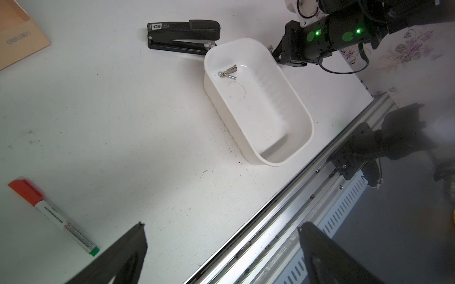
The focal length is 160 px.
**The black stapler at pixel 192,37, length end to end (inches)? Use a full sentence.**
Along its longest axis, the black stapler at pixel 192,37 measures 5.7 inches.

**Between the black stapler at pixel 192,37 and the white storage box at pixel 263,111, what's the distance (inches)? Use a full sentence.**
Between the black stapler at pixel 192,37 and the white storage box at pixel 263,111, the distance is 8.5 inches.

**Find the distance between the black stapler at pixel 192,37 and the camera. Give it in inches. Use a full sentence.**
The distance from the camera to the black stapler at pixel 192,37 is 13.0 inches.

